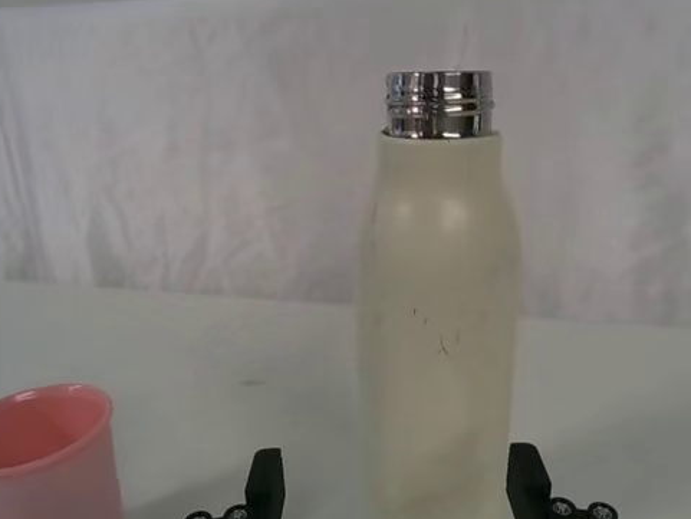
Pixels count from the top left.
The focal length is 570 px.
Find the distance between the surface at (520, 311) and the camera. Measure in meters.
0.594 m.
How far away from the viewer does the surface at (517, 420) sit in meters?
0.379 m.
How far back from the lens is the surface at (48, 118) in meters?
0.681 m.
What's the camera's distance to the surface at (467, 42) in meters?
0.530 m.
